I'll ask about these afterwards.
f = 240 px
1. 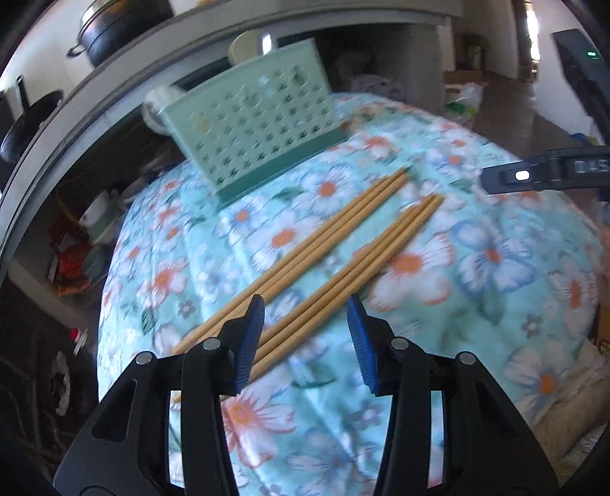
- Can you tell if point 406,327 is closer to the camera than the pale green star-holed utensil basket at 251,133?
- Yes.
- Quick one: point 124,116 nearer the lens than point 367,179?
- No.
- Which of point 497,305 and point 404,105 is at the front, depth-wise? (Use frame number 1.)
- Point 497,305.
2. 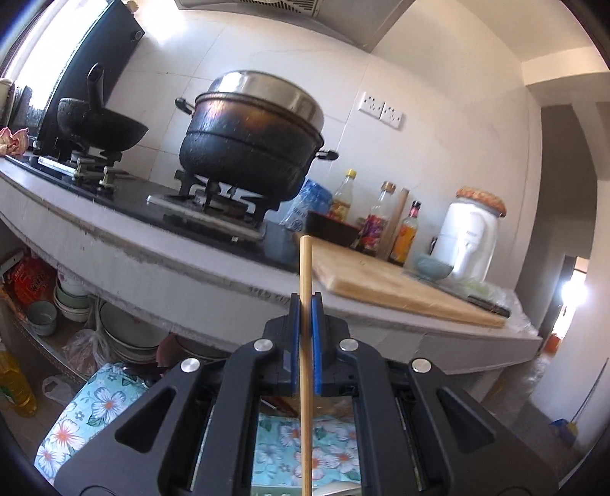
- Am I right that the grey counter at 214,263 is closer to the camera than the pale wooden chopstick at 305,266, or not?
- No.
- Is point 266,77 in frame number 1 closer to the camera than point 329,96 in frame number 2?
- Yes.
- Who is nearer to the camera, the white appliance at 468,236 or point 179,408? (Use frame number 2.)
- Point 179,408.
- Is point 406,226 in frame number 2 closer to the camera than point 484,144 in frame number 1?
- No.
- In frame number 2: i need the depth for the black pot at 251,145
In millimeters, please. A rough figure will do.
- 337 millimeters.
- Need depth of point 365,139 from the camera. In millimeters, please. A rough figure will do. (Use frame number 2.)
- 751 millimeters.
